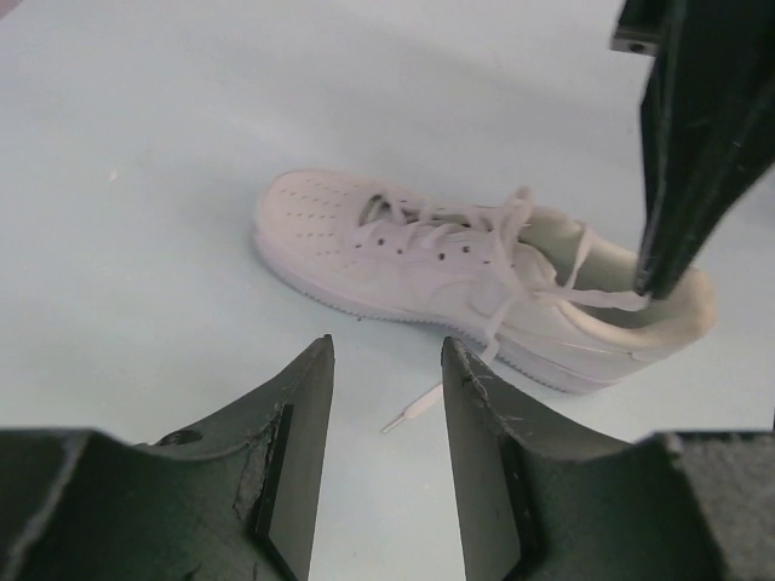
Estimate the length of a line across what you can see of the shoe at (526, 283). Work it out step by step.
Real size ~ 25.9 cm
Edges: (269, 190), (689, 343)
Size in pixels = sqrt((689 - 269)**2 + (343 - 190)**2) = 447 px
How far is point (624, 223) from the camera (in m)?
0.40
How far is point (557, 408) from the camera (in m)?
0.33
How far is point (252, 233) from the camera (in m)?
0.35
